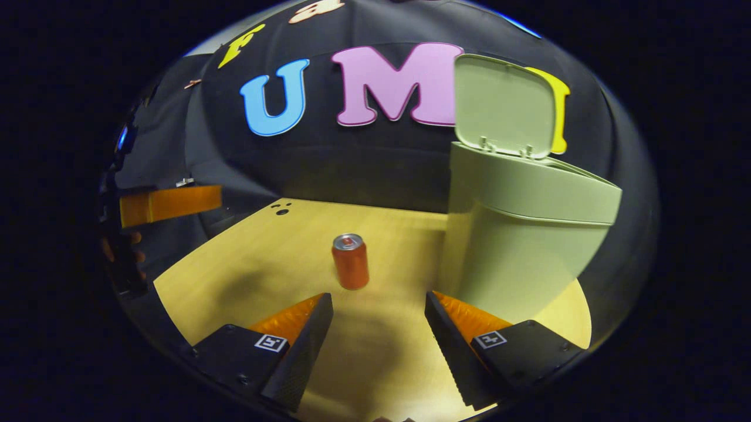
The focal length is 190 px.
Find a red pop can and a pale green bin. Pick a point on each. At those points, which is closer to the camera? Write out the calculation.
Red pop can: at (351, 261), depth ≈ 32.6 cm
Pale green bin: at (528, 245), depth ≈ 12.3 cm
Depths: 12.3 < 32.6
Closer to the camera: pale green bin
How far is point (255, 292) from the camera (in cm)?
33.1
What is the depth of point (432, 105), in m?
0.385
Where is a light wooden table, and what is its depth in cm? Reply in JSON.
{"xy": [264, 252], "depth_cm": 47.3}
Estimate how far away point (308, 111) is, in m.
0.477
